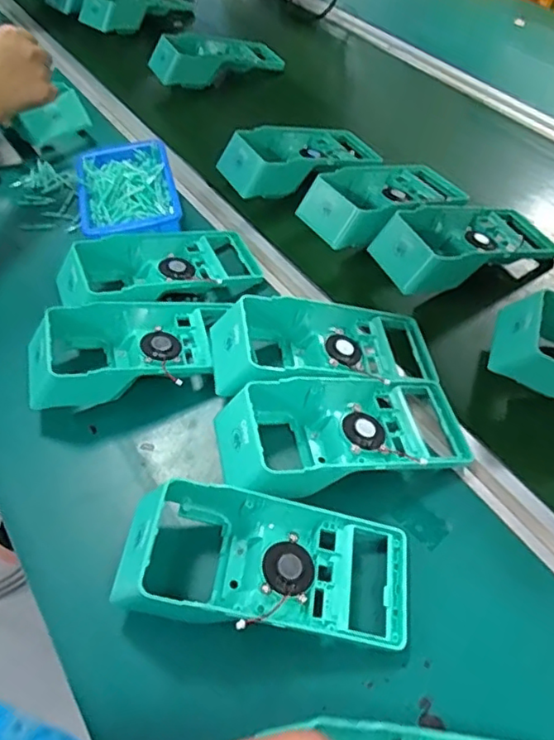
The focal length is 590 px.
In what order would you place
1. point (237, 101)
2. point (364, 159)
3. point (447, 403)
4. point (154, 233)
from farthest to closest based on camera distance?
point (237, 101) > point (364, 159) > point (154, 233) > point (447, 403)

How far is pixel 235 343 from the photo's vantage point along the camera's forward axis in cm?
47.7

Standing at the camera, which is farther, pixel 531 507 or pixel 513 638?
pixel 531 507

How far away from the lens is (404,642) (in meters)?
0.37

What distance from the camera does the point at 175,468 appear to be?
457mm

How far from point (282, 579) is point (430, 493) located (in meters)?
0.13

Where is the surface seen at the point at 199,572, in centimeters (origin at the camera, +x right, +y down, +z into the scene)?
(-5.4, 14.2, 41.2)

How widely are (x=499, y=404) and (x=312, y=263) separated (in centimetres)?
24.0

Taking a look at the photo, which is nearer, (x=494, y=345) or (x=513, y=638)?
(x=513, y=638)

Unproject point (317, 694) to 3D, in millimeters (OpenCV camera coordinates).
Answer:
(25, 199, 359)

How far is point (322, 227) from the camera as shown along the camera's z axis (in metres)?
0.60

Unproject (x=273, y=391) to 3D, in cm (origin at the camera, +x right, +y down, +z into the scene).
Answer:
(-0.3, 1.7, 45.0)

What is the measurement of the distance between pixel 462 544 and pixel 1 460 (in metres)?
0.37

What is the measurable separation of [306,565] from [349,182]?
428 mm

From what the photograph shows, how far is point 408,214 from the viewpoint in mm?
578

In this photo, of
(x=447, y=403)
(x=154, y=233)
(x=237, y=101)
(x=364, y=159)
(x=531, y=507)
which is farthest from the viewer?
(x=237, y=101)

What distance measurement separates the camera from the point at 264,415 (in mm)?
463

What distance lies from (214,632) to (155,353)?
0.23m

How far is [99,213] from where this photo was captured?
23.58 inches

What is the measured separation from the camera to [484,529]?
424 mm

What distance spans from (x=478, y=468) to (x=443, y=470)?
30 millimetres

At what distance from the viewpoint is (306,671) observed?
366mm

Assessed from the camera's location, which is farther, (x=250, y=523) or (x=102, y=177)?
(x=102, y=177)
